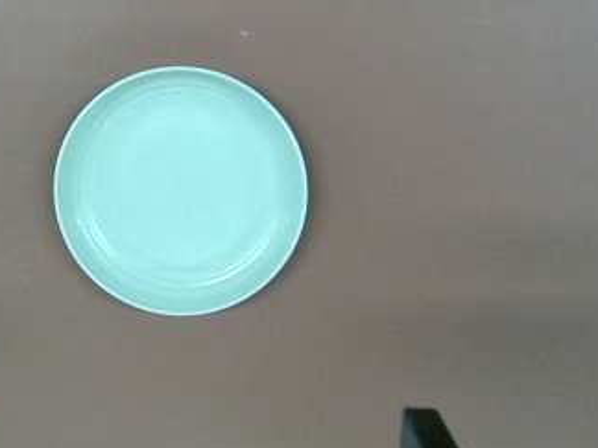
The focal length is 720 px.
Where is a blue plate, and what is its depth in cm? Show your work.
Pixel: (179, 168)
Endpoints: (54, 190), (307, 190)
Apparent size = 307 - 54 = 253 px
True size ≈ 19.9 cm
Depth = focal length × true size / apparent size = 720 × 19.9 / 253 = 56.6 cm
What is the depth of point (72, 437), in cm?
61.6
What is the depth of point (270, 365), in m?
0.60
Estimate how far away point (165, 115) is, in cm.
56.9
